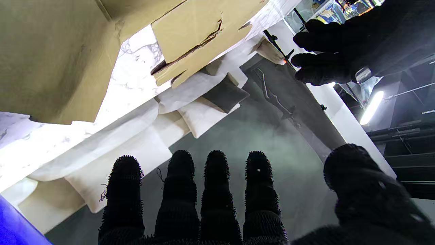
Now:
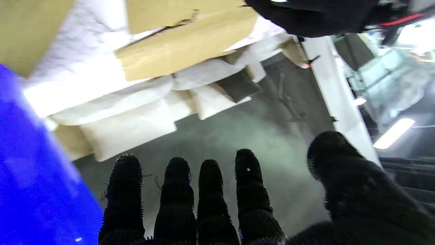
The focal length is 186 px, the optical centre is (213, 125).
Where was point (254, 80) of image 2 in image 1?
[238, 86]
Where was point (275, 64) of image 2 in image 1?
[254, 67]
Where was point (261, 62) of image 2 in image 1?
[240, 67]
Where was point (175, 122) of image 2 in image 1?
[170, 148]
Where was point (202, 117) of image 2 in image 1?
[196, 136]
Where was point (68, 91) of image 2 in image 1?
[43, 144]
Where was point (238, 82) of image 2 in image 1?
[223, 91]
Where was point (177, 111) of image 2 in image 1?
[170, 135]
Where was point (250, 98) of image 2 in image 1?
[239, 104]
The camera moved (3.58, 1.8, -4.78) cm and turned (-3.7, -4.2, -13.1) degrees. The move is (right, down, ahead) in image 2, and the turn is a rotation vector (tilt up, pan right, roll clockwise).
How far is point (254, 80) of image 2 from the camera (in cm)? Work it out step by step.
In image 1: (238, 86)
Lens distortion: small
Corrected for the turn = (238, 86) rotated by (3.7, 4.2, 13.1) degrees = (262, 81)
Shift in x = 262 − 254 = 8 px, too small to triangulate
Depth by eye ≈ 103.6 cm
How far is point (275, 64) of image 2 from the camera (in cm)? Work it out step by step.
In image 1: (254, 67)
Lens distortion: small
Corrected for the turn = (254, 67) rotated by (3.7, 4.2, 13.1) degrees = (284, 65)
Shift in x = 284 − 275 = 9 px, too small to triangulate
Depth by eye ≈ 112.7 cm
